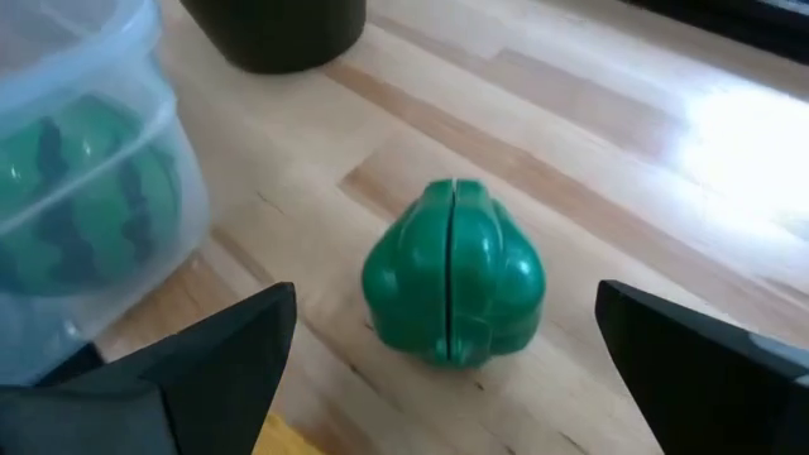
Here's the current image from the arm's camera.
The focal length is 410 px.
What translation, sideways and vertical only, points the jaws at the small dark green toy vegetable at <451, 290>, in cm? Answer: Left by 0.1 cm, then up by 0.9 cm.
